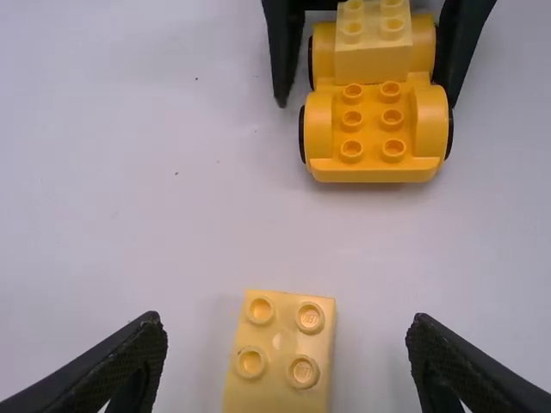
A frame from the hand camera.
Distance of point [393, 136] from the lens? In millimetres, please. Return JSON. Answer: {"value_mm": 137}
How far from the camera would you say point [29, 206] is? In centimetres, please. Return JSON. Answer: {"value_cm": 18.5}
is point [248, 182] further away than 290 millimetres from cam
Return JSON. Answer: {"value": false}
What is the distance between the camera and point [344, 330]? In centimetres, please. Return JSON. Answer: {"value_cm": 12.8}
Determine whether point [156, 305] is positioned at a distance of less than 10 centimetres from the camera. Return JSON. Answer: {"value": false}
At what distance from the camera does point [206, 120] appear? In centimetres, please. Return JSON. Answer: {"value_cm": 19.2}
